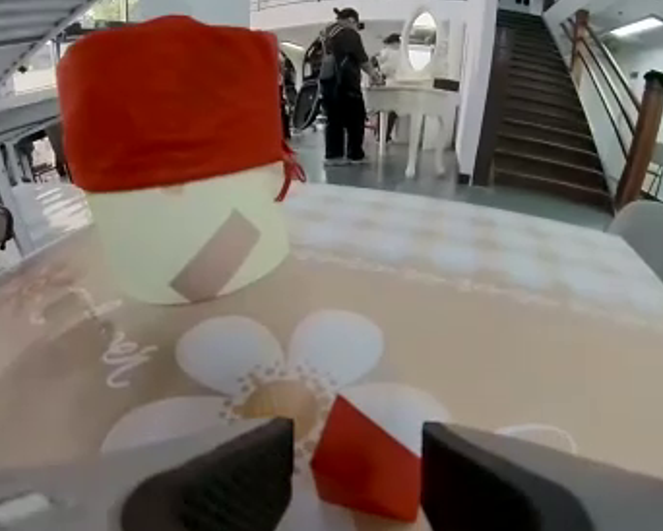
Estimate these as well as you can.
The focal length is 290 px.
Prompt: Can you tell if the spot at pixel x=592, y=280 is more than 4 inches away from the camera?
Response: Yes

Prompt: The spot at pixel x=179, y=218 is how far from the camera in inches?
Response: 7

Prompt: If I'm looking through this camera, how far away is the spot at pixel x=601, y=179 in inches?
Response: 84

